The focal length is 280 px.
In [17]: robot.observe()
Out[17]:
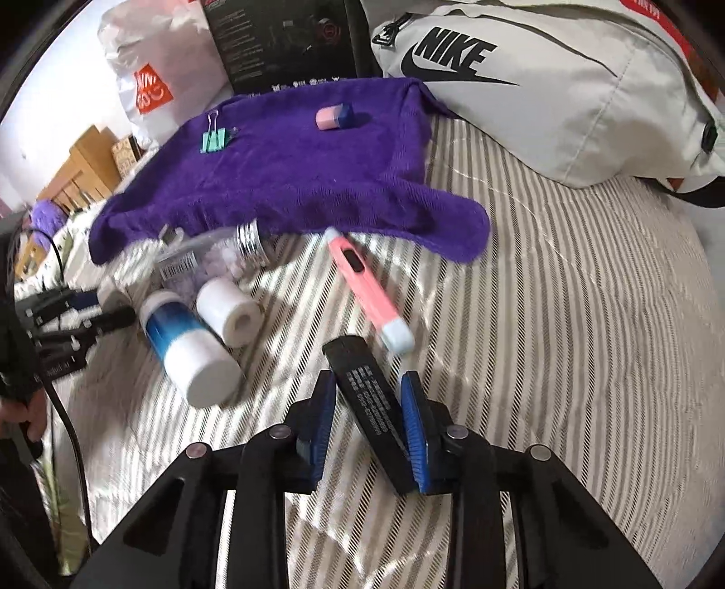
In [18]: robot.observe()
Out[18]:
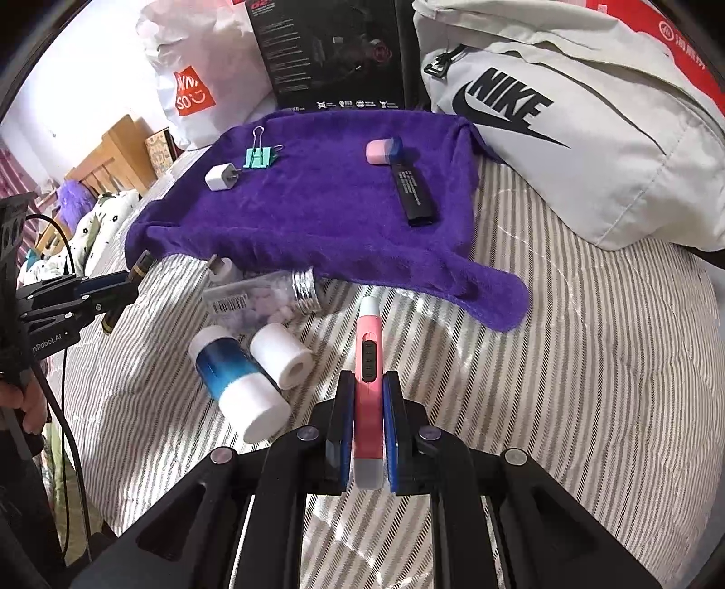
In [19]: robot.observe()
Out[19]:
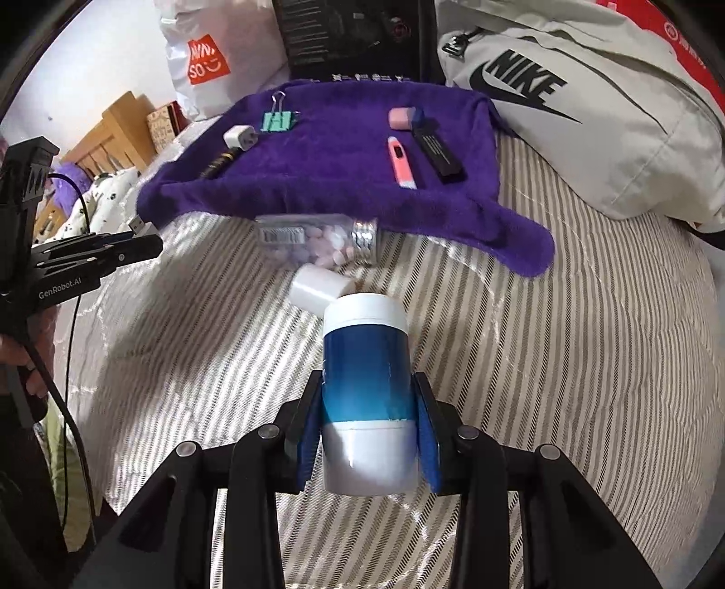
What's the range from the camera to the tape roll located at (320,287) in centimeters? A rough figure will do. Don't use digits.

Fifteen centimetres.

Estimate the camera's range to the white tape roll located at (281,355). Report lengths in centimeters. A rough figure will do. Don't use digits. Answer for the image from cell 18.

Fifteen centimetres.

